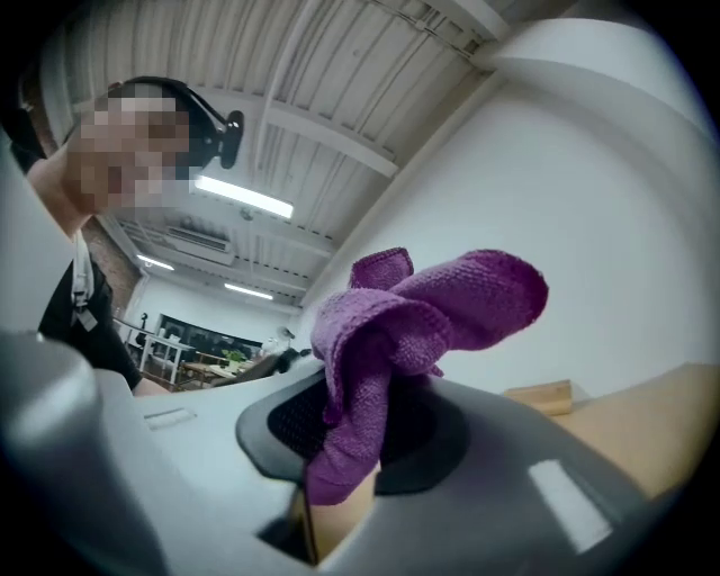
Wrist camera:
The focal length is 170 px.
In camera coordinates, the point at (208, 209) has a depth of 2.06 meters.
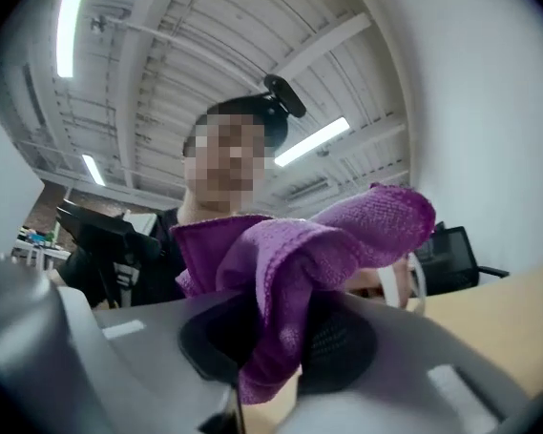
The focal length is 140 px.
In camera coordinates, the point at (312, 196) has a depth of 3.82 meters.
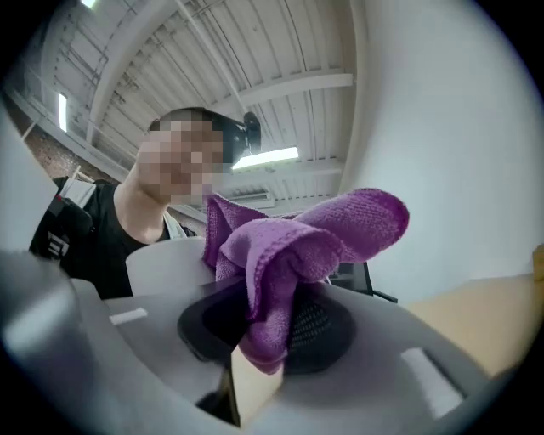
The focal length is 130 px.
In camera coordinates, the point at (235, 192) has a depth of 4.00 meters.
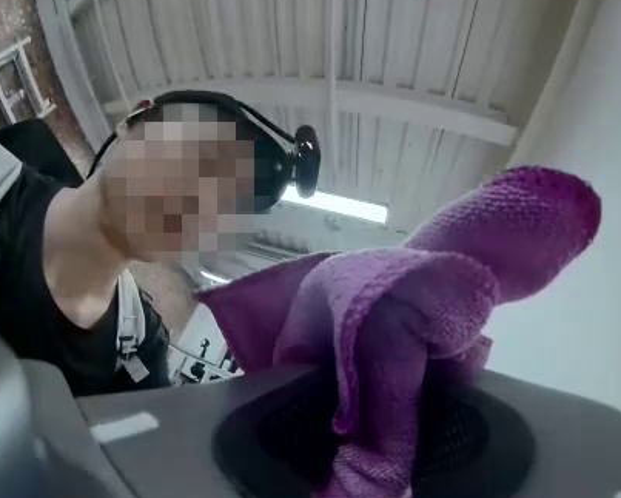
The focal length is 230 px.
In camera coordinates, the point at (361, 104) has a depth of 1.45 meters.
